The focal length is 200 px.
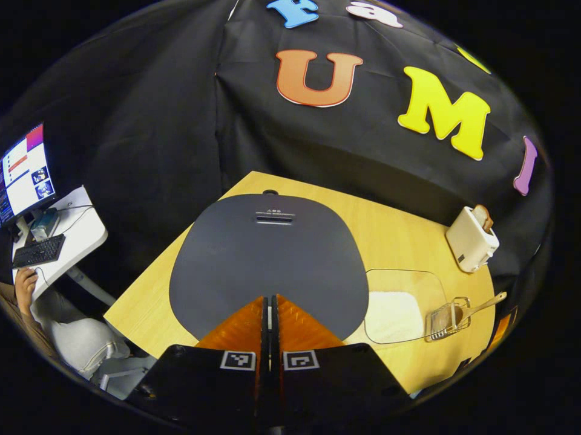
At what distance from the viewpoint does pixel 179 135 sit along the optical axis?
0.627m

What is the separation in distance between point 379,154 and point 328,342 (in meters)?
0.632

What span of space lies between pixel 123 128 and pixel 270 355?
834 mm

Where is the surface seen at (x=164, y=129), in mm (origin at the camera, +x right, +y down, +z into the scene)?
(-486, -403, 568)

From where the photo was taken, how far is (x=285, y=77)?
1.669 feet

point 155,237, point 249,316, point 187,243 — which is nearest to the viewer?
point 249,316

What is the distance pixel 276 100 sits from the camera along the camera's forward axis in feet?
1.862

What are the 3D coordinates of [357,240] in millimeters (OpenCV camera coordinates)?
(185, 69, 499)

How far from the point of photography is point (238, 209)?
25.1cm

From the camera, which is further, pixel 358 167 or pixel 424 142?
pixel 358 167

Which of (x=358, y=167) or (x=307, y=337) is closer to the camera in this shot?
(x=307, y=337)

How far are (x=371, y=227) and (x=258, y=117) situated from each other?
0.591 metres

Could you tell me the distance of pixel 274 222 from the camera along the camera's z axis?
9.33 inches

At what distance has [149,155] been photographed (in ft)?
1.918

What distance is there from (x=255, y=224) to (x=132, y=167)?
0.712 meters

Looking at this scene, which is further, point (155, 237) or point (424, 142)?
point (155, 237)

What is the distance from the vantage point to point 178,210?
0.828 m

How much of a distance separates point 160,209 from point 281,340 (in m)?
0.916

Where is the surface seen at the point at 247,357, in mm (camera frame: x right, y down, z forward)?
(-16, 66, 58)

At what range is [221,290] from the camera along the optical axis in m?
0.152

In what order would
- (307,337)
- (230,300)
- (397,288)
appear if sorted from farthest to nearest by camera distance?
(397,288) > (230,300) > (307,337)

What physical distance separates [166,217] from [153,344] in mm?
761

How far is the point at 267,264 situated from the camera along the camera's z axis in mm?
185
